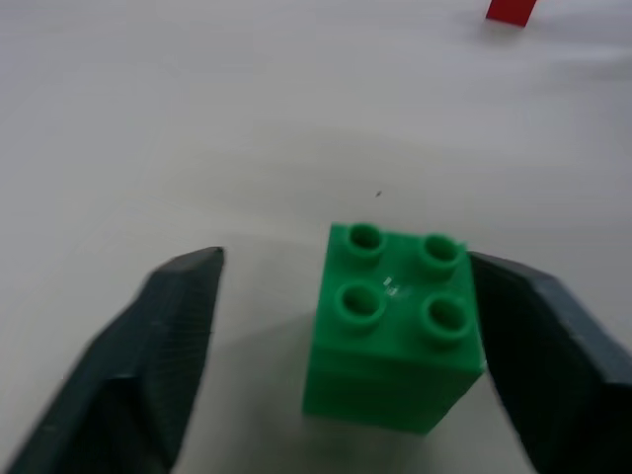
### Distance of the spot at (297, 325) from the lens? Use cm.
It's about 10.9 centimeters away.

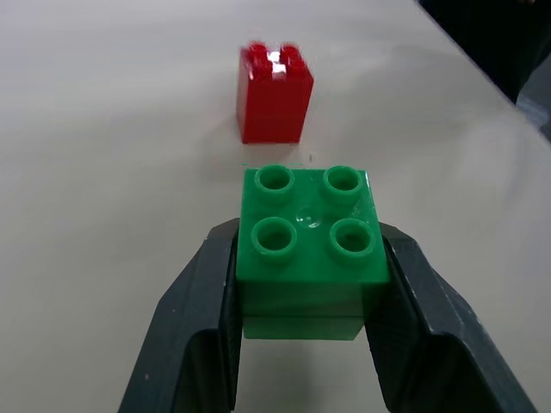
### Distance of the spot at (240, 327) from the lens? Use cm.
It's about 7.8 centimeters away.

